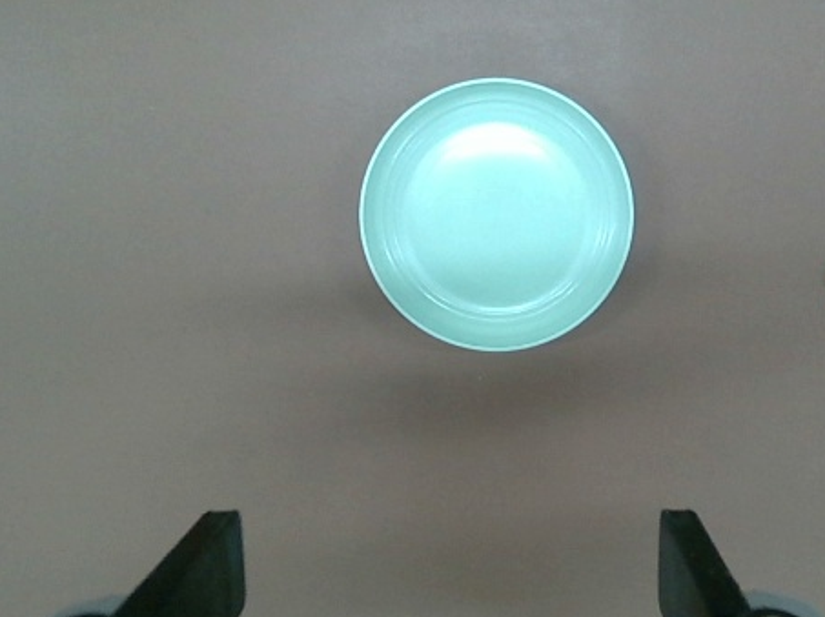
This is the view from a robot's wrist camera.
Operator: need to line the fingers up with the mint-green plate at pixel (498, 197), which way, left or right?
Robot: Right for the mint-green plate.
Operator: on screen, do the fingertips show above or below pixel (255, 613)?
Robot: The fingertips appear above pixel (255, 613) in the photo.
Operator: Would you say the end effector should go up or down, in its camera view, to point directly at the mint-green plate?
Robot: Up, as the camera sees it.
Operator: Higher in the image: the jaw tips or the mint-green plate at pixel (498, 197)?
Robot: In the image, the mint-green plate at pixel (498, 197) appears higher than the jaw tips.
